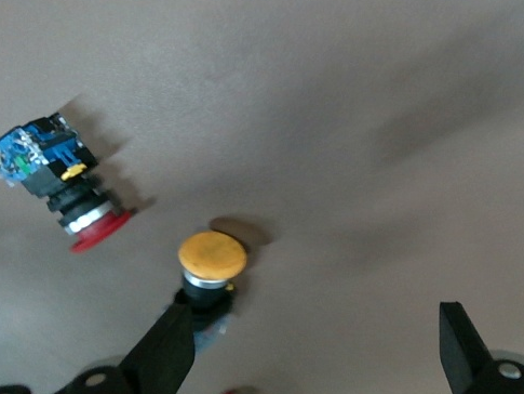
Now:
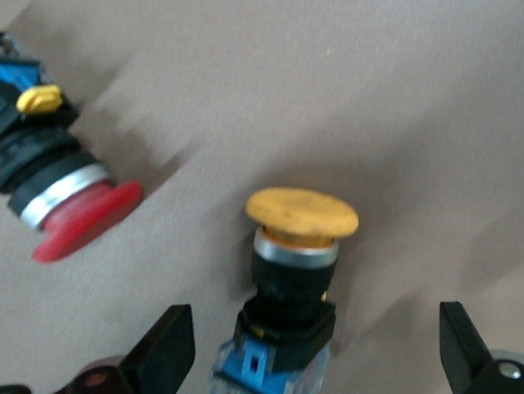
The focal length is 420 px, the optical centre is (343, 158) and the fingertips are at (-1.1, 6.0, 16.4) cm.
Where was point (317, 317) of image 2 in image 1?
[216, 306]
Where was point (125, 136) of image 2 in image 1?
[124, 181]
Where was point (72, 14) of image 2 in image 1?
[96, 110]
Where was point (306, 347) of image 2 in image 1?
[207, 321]
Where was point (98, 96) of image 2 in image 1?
[109, 157]
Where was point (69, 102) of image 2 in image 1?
[92, 157]
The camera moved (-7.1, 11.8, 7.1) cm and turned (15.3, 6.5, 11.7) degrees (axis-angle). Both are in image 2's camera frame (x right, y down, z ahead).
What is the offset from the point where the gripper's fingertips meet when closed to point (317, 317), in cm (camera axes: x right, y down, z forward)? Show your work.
Same point in image 1: (216, 306)
Lens distortion: small
With the camera's turn undone = (216, 306) rotated by (-15.3, -6.5, -11.7) degrees = (190, 493)
Parallax in y = 493 − 317 = 176 px
Pixels from centre = 493 − 158 = 335 px
Depth = (focal length × move down − pixels from centre × move ahead) ÷ parallax = (420 × 11.8 − 335 × 7.1) ÷ 176 = (4956 − 2378.5) ÷ 176 = 2577.5 ÷ 176 = 14.6 cm
Right of the camera = (x − centre x) × depth ÷ focal length = (317 − 343) × 14.6 ÷ 420 = -0.9 cm
Down from the camera = (y − centre y) × depth ÷ focal length = (317 − 158) × 14.6 ÷ 420 = 5.5 cm
From the fingertips = (right, down, depth) − fingertips = (-0.9, 5.5, 14.6) − (-1.1, 6.0, 16.4) = (0.2, -0.5, -1.8) cm
Is that point where the fingertips would close? yes
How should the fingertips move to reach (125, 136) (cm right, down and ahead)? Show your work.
Same point in image 1: (124, 181)
Lens distortion: small
With the camera's turn undone = (124, 181) rotated by (-15.3, -6.5, -11.7) degrees = (64, 361)
Parallax in y = 361 − 136 = 225 px
Pixels from centre = 361 − 158 = 203 px
Depth = (focal length × move down − pixels from centre × move ahead) ÷ parallax = (420 × 11.8 − 203 × 7.1) ÷ 225 = (4956 − 1441.3) ÷ 225 = 3514.7 ÷ 225 = 15.6 cm
Right of the camera = (x − centre x) × depth ÷ focal length = (125 − 343) × 15.6 ÷ 420 = -8.1 cm
Down from the camera = (y − centre y) × depth ÷ focal length = (136 − 158) × 15.6 ÷ 420 = -0.8 cm
From the fingertips = (right, down, depth) − fingertips = (-8.1, -0.8, 15.6) − (-1.1, 6.0, 16.4) = (-7.0, -6.8, -0.8) cm
Is that point where the fingertips would close? no
